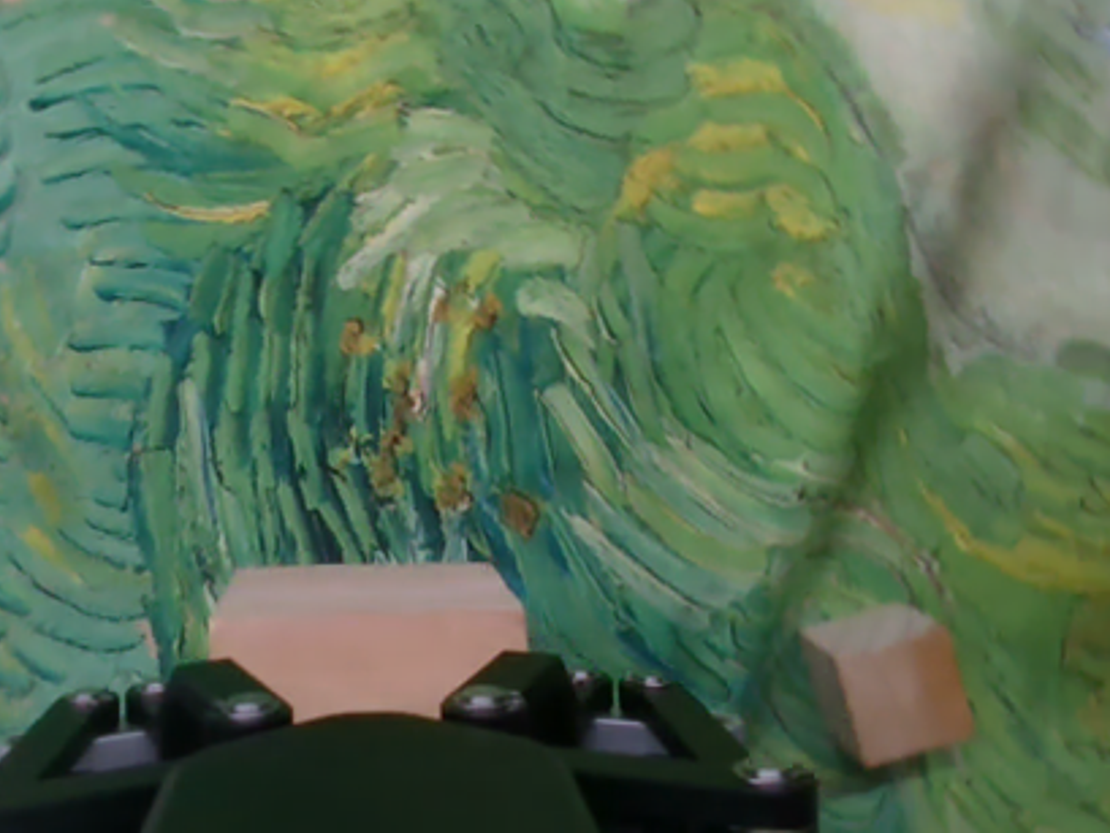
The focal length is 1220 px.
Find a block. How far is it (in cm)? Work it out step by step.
Position in the image: (883, 666)
Edges: (819, 704), (957, 664)
Apparent size = √((957 - 819)² + (704 - 664)²) = 144 px
Actual size ≈ 3.8 cm
Distance from the camera = focal length × actual size / apparent size = 1220 × 3.8 / 144 = 32.2 cm
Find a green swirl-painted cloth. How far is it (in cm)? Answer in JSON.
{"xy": [158, 221], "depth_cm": 35.0}
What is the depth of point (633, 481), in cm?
35.1
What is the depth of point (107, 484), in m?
0.348
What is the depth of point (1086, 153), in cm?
35.4
